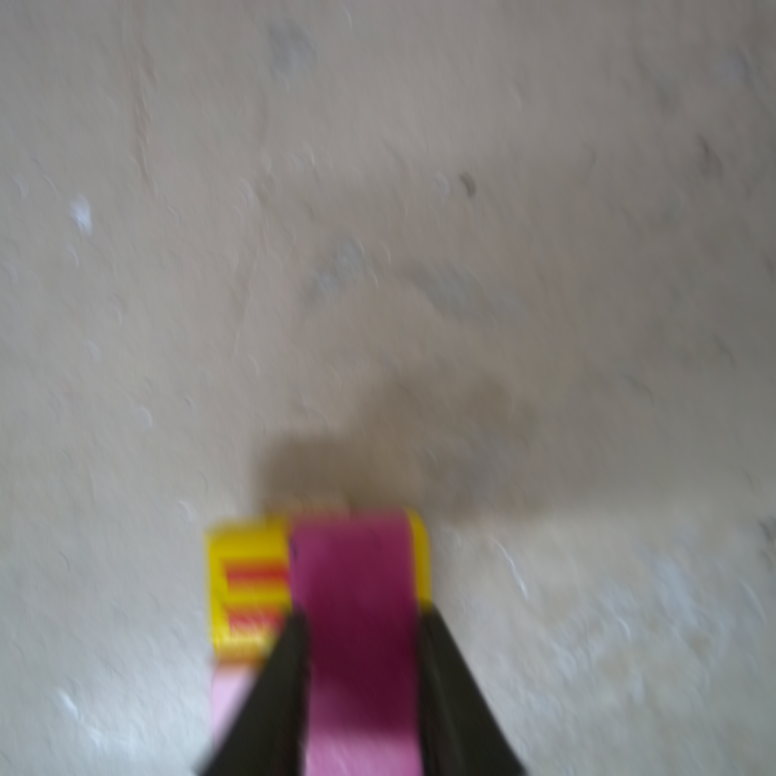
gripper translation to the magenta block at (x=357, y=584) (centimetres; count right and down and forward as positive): (0.1, -1.2, 0.2)
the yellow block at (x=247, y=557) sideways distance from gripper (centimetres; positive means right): -2.7
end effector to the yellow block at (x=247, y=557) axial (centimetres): 2.2
